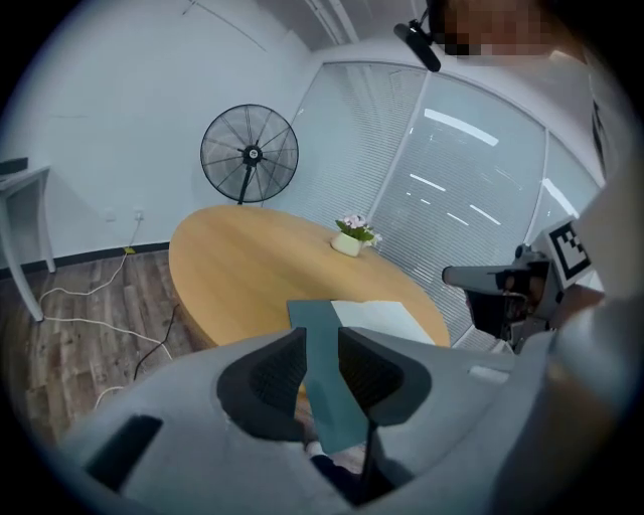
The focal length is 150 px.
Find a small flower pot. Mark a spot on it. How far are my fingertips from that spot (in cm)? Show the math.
Where the fingertips would meet: pixel (332, 323), depth ≈ 11.0 cm
Small flower pot: pixel (343, 243), depth ≈ 61.2 cm
Forward = object depth - fingertip depth = 61.2 - 11.0 = 50.2 cm
Right of the fingertips ≈ 8.0 cm
Down from the fingertips ≈ -9.5 cm
Total distance = sqrt(forward^2 + right^2 + down^2) = sqrt(50.2^2 + 8.0^2 + (-9.5)^2) = 51.7 cm
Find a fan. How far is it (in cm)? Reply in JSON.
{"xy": [249, 145], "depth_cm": 96.5}
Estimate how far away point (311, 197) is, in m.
1.247
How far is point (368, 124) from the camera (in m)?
0.942
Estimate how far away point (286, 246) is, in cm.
44.5
